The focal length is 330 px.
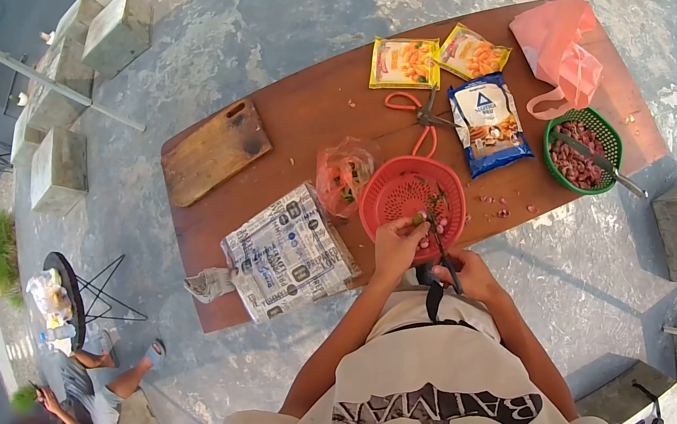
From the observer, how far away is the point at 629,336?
3.806 ft

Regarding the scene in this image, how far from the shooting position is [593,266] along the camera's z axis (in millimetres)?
1245

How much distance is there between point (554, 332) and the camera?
1.277 meters

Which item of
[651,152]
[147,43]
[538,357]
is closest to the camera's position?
[538,357]

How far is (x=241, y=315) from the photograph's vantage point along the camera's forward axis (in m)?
0.834

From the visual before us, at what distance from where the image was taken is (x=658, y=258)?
112.2cm

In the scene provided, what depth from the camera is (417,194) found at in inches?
29.93

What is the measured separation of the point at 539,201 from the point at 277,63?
5.084 feet

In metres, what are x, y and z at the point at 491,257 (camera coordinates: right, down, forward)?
(0.699, 0.216, 1.369)

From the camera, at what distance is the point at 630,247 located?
1190 mm

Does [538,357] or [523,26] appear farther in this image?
[523,26]

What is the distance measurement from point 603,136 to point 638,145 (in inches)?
5.97

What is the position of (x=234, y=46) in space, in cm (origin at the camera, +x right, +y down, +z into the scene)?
(-70.6, -103.1, 180.9)

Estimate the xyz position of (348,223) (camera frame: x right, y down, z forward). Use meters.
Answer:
(0.023, 0.028, 0.785)

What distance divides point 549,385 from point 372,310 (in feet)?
1.010

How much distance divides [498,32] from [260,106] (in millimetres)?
710

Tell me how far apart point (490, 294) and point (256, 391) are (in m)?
1.622

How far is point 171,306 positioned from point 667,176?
311.8 cm

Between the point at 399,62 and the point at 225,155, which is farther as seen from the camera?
the point at 225,155

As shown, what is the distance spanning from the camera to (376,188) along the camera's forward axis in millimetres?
764

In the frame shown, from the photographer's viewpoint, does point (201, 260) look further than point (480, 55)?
Yes

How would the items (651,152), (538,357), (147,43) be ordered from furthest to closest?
(147,43), (651,152), (538,357)

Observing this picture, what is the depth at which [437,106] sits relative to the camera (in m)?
0.756
